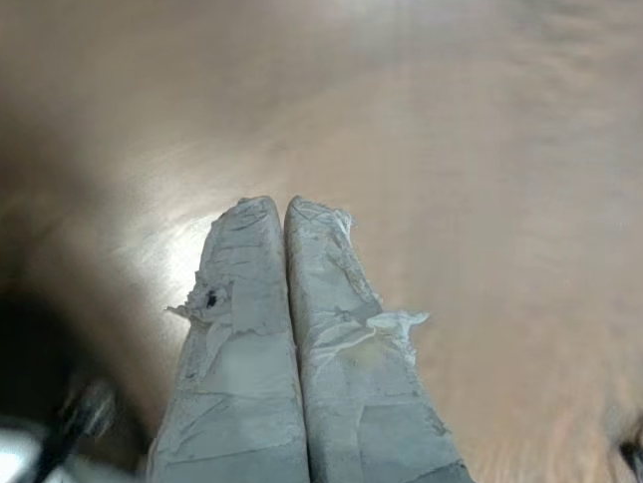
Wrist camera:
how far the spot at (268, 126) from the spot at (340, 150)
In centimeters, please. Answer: ~7.6 cm
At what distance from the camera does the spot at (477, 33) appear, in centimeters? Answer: Maybe 59.3 cm.
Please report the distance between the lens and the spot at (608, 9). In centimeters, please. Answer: It's about 62.4 cm away.
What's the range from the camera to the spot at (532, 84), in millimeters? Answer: I'd estimate 640 mm.
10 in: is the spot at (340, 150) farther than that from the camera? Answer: Yes.
